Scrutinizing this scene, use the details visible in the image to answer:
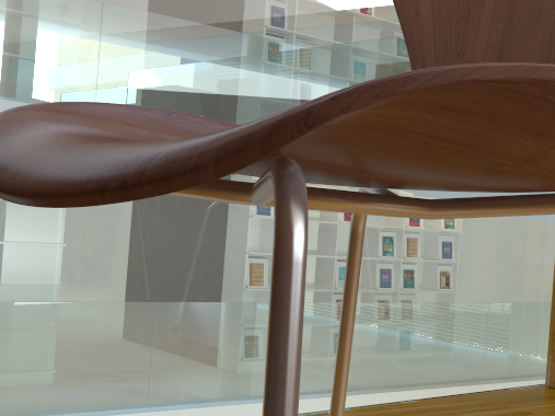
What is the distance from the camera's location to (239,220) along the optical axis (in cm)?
152

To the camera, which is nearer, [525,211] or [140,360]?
[525,211]

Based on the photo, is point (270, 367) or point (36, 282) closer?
point (270, 367)

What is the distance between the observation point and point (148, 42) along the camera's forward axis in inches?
54.9

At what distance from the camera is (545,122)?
1.26 feet

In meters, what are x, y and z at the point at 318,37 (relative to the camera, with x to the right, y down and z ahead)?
(0.07, -0.28, 1.61)

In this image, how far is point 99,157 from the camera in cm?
43

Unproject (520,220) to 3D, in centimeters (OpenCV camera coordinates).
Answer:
(51, 3, 201)

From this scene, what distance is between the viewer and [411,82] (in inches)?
13.3

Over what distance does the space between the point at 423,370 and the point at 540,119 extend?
4.90ft

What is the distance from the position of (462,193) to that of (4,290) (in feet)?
3.08

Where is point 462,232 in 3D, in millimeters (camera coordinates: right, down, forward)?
(363, 48, 1883)

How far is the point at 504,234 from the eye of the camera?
1.97 m

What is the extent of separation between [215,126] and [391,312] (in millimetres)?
1108

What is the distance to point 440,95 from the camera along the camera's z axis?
350 mm

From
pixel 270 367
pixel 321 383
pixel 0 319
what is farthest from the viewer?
pixel 321 383

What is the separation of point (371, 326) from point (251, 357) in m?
0.28

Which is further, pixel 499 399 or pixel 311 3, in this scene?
pixel 499 399

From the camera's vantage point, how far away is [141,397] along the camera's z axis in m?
1.41

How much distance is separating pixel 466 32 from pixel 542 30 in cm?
7

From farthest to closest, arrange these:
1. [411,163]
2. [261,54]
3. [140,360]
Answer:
[261,54] > [140,360] > [411,163]

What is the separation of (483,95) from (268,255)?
1.21 m

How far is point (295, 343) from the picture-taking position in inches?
12.8
